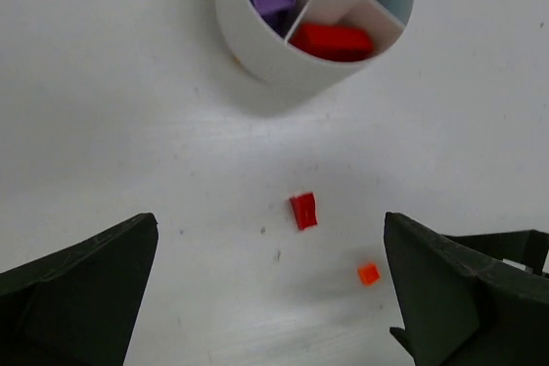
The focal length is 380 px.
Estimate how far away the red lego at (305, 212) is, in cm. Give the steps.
True size ≈ 3.0 cm
Endpoints: (300, 195), (310, 226)
Size in the image = √((310 − 300)² + (226 − 195)²) = 33 px
Depth = focal length × true size / size in the image = 380 × 3.0 / 33 = 34.5 cm
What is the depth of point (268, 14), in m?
0.27
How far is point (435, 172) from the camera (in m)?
0.41
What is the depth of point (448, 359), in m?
0.09
